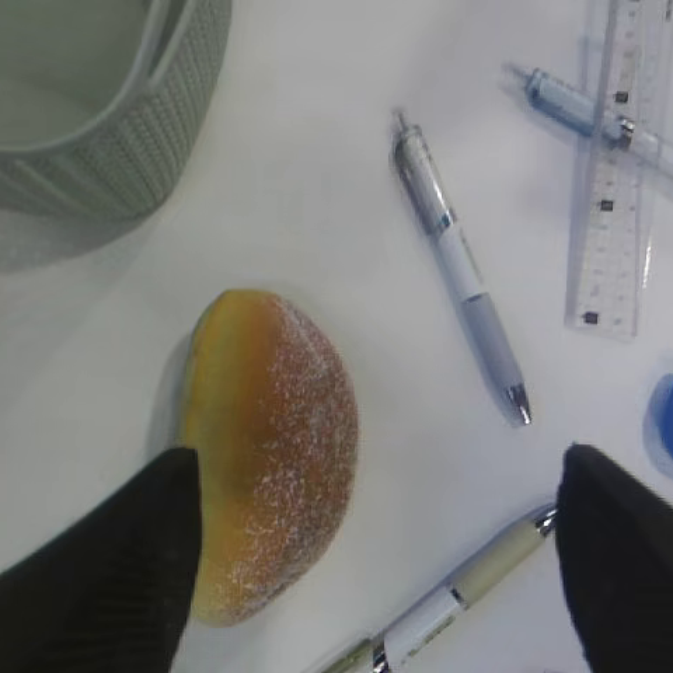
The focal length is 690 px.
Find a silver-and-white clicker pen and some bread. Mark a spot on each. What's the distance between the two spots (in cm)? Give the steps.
Silver-and-white clicker pen: at (414, 161), depth ≈ 30.1 cm
Bread: at (268, 419), depth ≈ 22.1 cm
Offset across the image ≈ 11.3 cm
Depth offset = 30.1 - 22.1 = 8.0 cm
Straight-line distance = sqrt(offset across the image^2 + depth offset^2) = sqrt(11.3^2 + 8.0^2) = 13.8 cm
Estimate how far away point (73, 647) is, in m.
0.073
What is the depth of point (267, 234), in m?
0.302
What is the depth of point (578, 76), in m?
0.318
